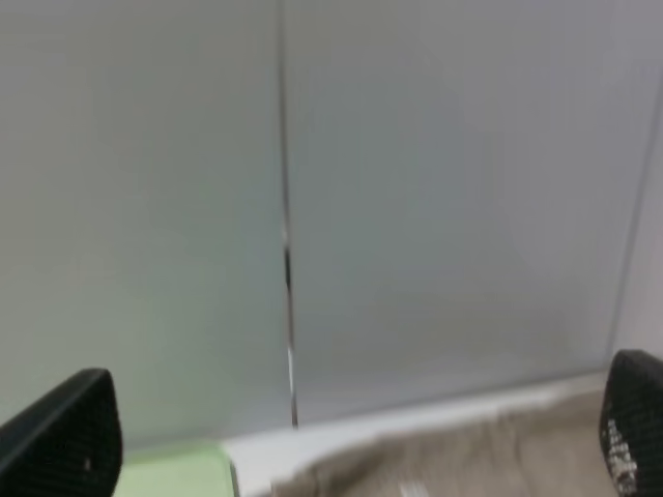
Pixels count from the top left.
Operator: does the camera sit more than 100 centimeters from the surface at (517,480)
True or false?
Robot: false
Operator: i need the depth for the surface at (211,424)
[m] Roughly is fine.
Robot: approximately 0.64 meters
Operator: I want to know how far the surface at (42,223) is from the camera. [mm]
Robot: approximately 497 millimeters
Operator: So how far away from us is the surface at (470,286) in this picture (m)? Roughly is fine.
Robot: approximately 0.64 meters
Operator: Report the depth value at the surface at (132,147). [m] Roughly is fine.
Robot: approximately 0.48 meters
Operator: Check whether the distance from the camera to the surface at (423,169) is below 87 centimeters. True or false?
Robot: true
